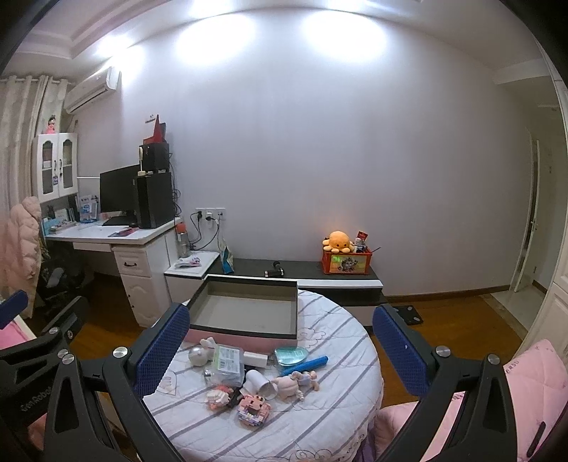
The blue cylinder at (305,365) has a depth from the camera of 38.3 centimetres.
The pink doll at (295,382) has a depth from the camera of 33.6 centimetres.
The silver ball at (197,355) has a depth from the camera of 38.1 centimetres.
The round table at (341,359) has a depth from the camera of 41.7 centimetres.
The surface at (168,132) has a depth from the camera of 141.0 centimetres.
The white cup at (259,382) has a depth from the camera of 32.0 centimetres.
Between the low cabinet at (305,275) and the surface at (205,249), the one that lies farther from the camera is the surface at (205,249).
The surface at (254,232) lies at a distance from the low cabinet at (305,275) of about 50.5 centimetres.
